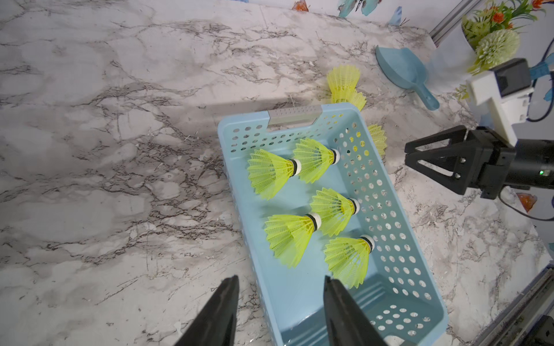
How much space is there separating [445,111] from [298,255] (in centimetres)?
57.5

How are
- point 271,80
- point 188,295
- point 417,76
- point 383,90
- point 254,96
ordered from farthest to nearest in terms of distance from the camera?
point 417,76 > point 383,90 > point 271,80 > point 254,96 > point 188,295

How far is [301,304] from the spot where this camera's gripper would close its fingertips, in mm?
202

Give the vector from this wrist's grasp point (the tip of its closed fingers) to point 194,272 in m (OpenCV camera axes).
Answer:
(-0.103, 0.058, 0.140)

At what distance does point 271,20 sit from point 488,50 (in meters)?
0.447

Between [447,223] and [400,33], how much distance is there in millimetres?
512

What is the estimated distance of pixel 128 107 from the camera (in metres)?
0.266

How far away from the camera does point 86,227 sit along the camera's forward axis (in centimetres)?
21.4

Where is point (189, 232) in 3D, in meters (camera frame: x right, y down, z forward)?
(-0.114, 0.066, 0.246)

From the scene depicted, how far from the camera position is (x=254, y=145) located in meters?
0.272

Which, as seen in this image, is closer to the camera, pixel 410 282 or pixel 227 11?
pixel 410 282

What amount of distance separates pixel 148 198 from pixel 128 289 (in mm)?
95

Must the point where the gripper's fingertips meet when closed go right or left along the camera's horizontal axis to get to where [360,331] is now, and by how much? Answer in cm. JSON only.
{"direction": "right", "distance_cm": 2.6}

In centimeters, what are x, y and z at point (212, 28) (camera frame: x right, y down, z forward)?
(-12.2, -25.1, 35.4)

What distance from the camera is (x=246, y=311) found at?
0.241m

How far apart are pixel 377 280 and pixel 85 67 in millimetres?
512

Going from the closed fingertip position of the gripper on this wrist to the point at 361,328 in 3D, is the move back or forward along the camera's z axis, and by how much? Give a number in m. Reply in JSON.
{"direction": "back", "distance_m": 0.032}

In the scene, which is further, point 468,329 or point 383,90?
point 383,90

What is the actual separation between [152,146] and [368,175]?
311 mm

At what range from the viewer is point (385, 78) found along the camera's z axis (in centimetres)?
48.1

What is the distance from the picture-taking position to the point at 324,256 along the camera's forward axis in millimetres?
292

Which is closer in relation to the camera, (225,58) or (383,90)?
(225,58)

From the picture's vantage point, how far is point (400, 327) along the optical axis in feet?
0.789

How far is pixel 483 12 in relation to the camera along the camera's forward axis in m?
0.409

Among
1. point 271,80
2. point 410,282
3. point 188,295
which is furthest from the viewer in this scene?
point 271,80

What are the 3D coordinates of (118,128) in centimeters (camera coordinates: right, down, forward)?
(-21.1, -5.8, 25.4)

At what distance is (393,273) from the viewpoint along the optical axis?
284 millimetres
